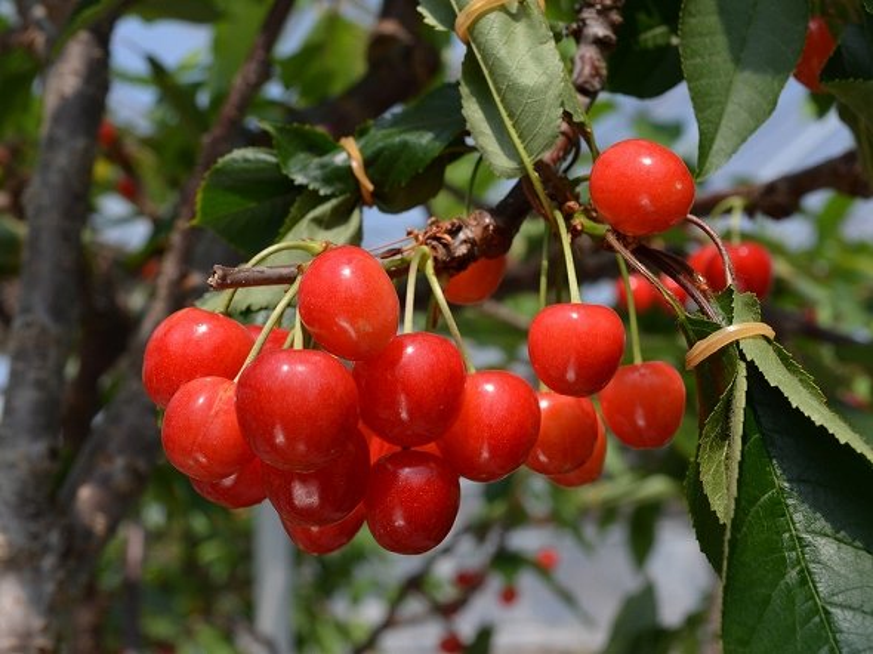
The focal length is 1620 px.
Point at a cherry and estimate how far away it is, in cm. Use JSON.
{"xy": [296, 407], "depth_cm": 27.9}
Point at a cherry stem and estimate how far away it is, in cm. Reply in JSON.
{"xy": [446, 308], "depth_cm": 30.9}
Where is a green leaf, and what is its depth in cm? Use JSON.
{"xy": [722, 449], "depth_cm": 28.6}
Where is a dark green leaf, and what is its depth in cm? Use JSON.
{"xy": [246, 199], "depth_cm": 38.4}
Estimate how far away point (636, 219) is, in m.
0.308
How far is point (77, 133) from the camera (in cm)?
51.4
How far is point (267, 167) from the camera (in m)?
0.384
